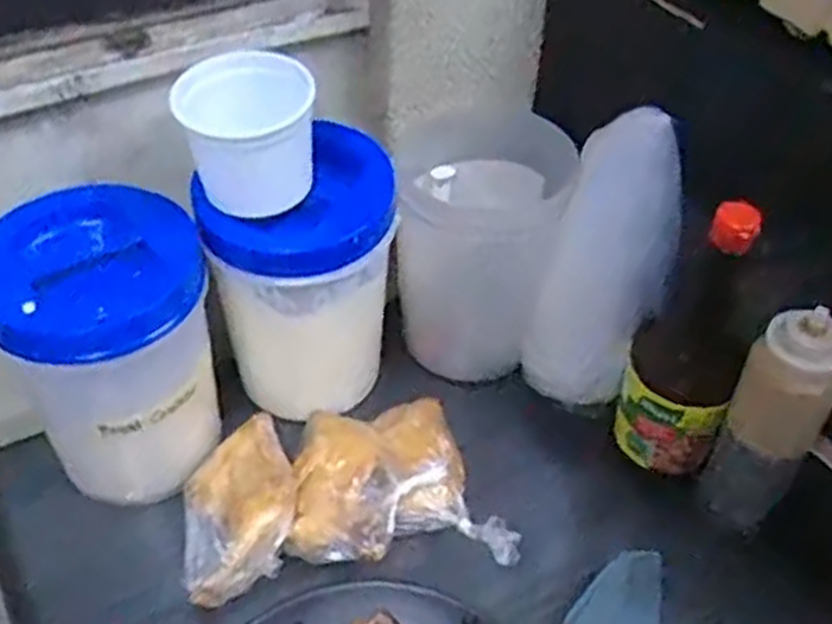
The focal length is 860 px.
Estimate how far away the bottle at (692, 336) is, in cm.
69.5
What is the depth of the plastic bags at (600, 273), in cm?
71.9
